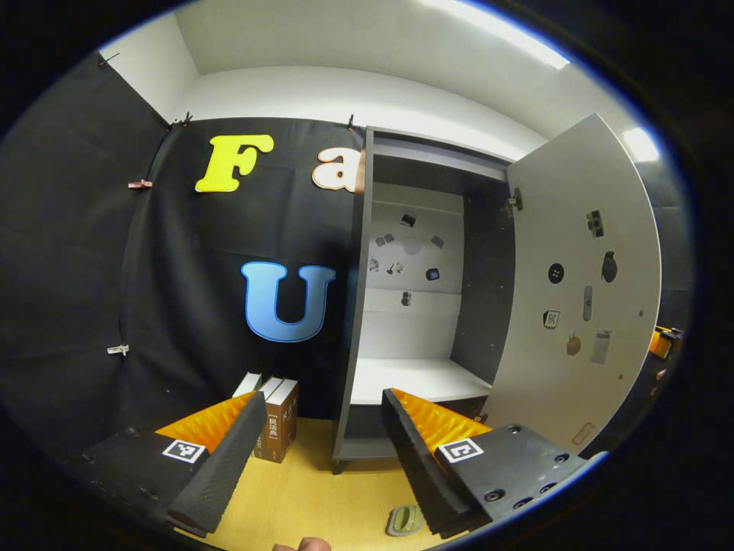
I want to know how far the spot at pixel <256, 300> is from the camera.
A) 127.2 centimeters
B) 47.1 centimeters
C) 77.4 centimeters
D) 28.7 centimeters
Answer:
C
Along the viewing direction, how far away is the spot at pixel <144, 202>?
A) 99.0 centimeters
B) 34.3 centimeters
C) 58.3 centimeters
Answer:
C
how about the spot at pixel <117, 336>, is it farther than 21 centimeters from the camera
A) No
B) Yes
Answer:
B
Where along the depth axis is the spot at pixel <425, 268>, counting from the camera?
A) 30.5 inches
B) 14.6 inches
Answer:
A
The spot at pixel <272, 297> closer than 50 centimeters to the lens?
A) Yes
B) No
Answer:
B
